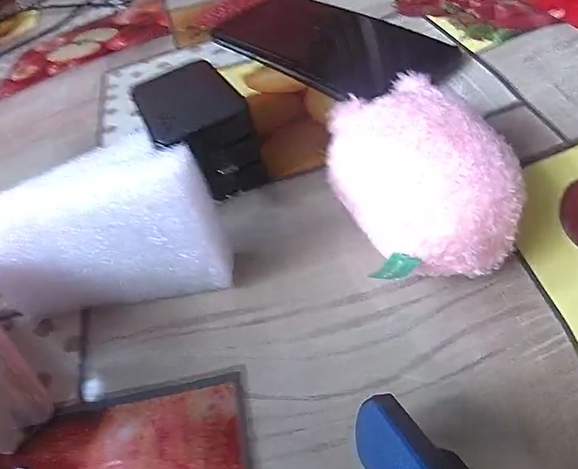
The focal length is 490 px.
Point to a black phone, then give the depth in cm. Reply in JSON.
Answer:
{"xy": [331, 45], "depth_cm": 26.3}

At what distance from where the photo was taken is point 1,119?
0.313 metres

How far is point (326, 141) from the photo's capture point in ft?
0.724

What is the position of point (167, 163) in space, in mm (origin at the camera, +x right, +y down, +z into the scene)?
(-35, -21, 138)

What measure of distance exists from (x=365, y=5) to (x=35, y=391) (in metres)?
0.304

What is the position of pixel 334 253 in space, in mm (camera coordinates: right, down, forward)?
(16, 7, 173)

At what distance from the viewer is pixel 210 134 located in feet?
0.603

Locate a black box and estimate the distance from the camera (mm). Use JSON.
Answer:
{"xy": [198, 115], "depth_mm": 187}

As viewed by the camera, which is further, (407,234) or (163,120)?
(163,120)

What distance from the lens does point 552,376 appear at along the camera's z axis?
0.410 ft

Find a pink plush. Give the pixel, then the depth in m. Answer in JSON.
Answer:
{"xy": [427, 188], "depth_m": 0.138}

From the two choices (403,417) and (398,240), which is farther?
(398,240)

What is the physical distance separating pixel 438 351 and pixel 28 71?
39.6 cm

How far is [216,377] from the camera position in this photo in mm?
146

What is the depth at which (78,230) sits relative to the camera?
0.148 meters

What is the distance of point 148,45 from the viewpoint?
33.9 cm

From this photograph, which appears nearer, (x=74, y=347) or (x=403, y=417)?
(x=403, y=417)

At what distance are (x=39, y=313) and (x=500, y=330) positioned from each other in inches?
6.55

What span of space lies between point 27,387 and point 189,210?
0.247ft

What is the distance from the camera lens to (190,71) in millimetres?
215
